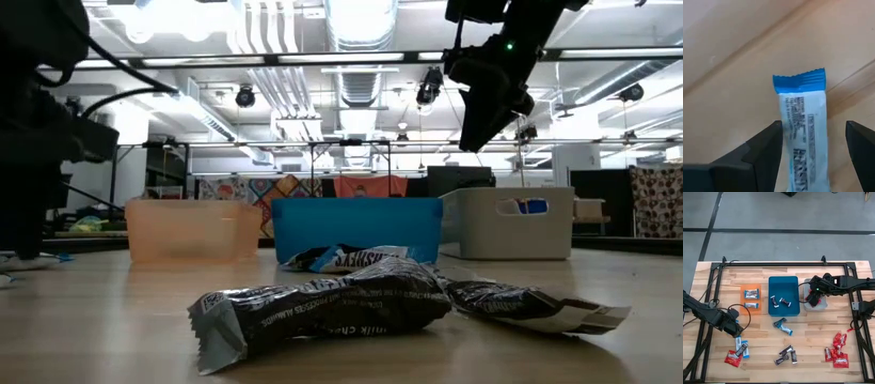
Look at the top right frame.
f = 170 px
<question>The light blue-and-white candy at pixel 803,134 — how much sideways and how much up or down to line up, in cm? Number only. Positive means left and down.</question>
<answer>(0.8, 0.2)</answer>
